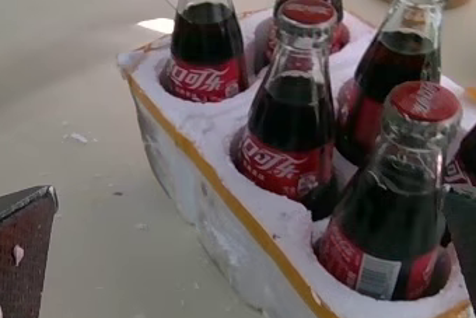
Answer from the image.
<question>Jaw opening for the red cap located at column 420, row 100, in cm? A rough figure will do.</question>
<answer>Close to 3 cm.</answer>
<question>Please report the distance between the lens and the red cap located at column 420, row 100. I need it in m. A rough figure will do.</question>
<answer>About 0.21 m from the camera.</answer>
